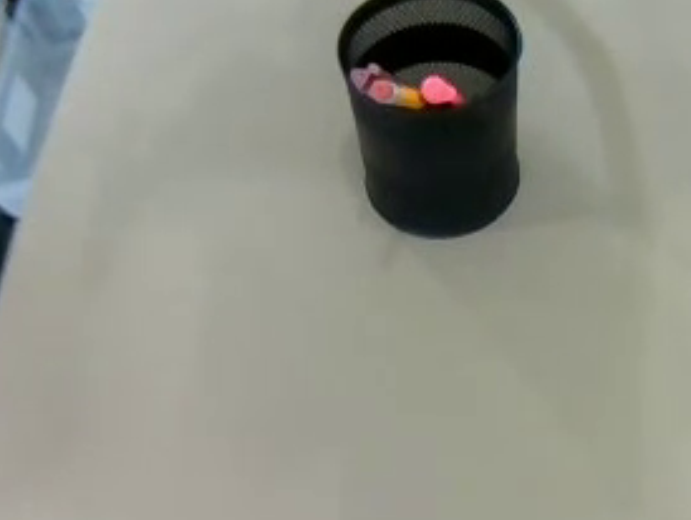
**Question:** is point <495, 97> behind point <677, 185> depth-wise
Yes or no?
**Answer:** no

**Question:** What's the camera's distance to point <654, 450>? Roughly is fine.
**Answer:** approximately 387 mm

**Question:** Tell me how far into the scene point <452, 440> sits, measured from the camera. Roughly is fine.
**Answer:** approximately 406 mm

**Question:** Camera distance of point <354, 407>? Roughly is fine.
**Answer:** approximately 423 mm

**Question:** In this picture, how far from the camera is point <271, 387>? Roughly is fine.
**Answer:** approximately 435 mm

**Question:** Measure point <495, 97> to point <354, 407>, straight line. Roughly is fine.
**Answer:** approximately 156 mm

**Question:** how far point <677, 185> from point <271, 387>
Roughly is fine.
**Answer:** approximately 232 mm

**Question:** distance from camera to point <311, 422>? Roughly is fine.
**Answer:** approximately 422 mm

